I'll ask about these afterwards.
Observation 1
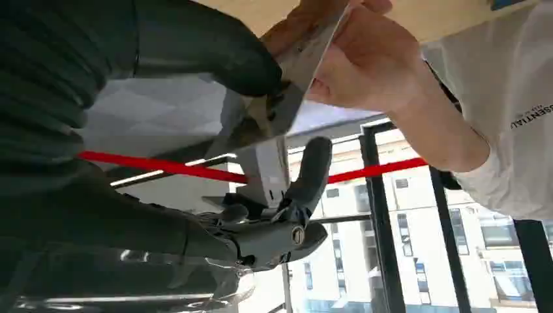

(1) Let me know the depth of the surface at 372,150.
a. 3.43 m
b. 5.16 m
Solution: a
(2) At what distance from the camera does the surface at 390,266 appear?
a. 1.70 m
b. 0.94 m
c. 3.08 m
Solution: c
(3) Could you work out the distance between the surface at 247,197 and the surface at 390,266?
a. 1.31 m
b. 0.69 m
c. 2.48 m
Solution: c
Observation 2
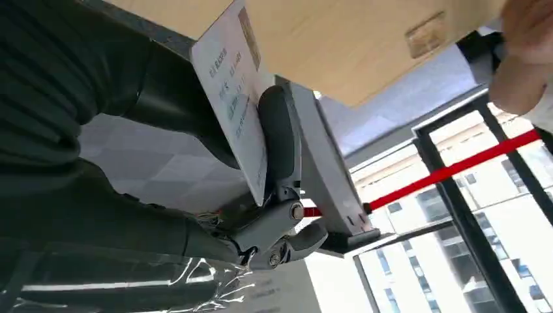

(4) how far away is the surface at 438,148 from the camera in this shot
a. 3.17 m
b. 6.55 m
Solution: a
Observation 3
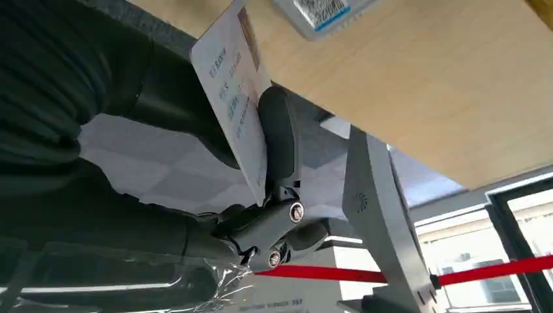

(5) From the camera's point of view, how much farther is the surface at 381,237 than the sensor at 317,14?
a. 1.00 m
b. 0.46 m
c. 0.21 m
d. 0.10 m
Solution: a
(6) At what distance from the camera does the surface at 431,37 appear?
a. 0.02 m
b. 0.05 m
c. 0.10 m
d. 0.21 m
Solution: d
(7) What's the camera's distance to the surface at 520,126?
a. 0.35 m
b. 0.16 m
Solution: a
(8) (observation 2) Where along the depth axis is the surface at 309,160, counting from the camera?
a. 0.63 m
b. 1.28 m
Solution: b
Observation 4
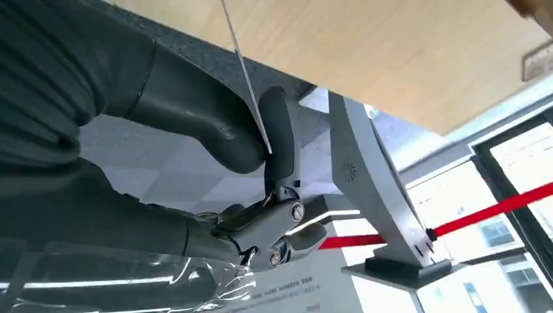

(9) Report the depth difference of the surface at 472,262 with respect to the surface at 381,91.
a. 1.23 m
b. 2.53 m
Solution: b
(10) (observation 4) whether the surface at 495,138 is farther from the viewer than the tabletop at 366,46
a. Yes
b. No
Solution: a
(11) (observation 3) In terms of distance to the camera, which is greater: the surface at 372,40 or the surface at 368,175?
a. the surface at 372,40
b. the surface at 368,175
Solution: b
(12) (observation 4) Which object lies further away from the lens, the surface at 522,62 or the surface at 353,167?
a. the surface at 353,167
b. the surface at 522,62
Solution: a
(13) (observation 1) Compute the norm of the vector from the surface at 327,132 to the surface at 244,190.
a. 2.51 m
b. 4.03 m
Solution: a
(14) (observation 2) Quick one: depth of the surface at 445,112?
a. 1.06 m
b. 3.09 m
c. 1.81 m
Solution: b
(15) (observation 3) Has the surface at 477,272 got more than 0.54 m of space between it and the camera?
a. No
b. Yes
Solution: b
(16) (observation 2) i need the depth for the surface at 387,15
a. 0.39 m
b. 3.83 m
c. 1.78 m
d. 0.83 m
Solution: a
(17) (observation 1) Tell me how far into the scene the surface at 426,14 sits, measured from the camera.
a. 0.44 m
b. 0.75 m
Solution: a
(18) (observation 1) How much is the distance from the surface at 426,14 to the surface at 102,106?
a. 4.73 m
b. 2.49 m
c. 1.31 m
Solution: b
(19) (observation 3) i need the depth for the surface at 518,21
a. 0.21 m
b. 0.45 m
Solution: a
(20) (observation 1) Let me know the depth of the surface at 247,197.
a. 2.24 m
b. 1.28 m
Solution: b
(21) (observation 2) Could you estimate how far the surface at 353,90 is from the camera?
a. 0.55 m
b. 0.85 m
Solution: a
